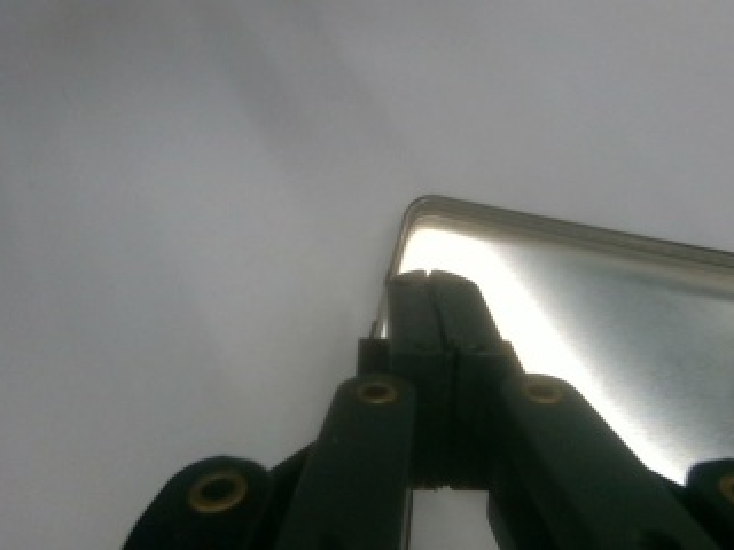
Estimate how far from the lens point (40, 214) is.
Looks like 16.8 centimeters.
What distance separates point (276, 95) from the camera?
I'd estimate 19.0 centimeters.
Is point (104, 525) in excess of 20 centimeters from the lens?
no
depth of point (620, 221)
That's 16.1 centimeters.
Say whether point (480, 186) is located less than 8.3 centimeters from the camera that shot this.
no
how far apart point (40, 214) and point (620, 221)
About 19.2 centimeters.
